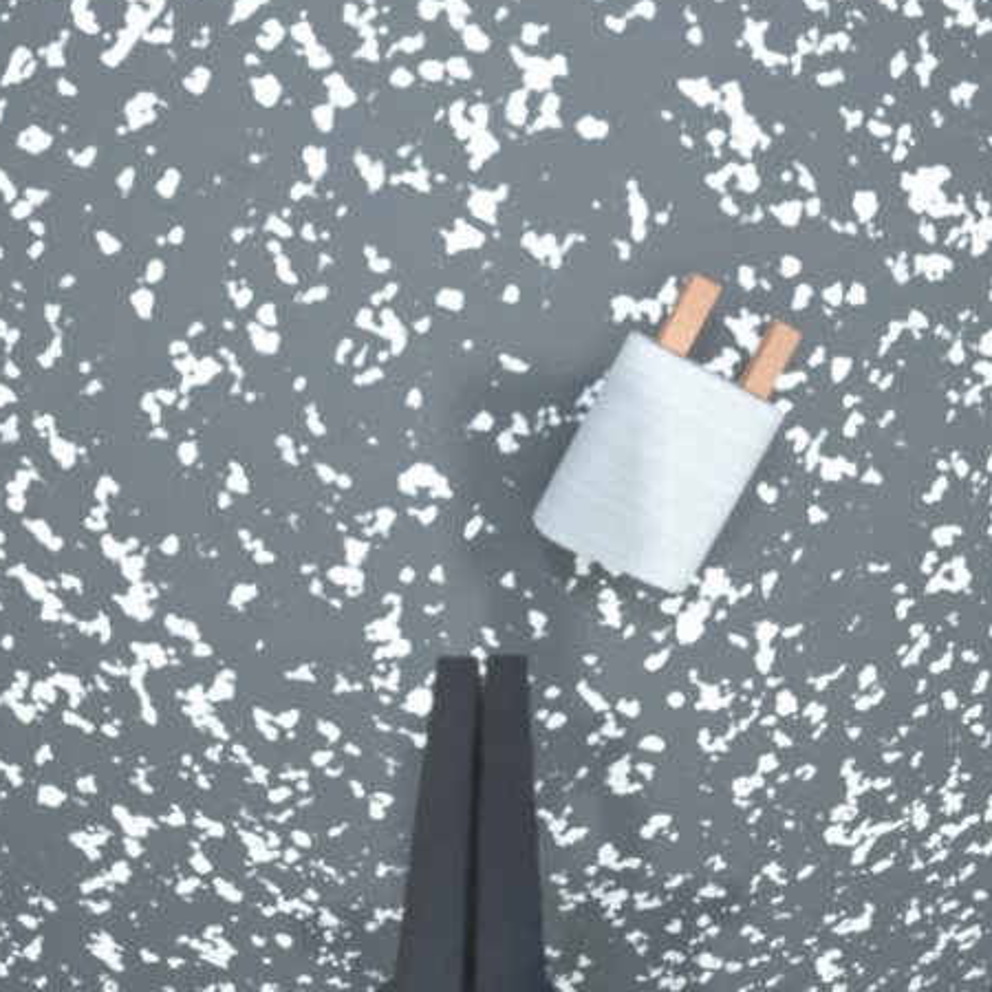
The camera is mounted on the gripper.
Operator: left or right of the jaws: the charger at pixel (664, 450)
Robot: right
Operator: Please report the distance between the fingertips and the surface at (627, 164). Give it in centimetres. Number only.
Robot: 12.5
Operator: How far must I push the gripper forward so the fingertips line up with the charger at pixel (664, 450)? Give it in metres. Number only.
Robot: 0.082
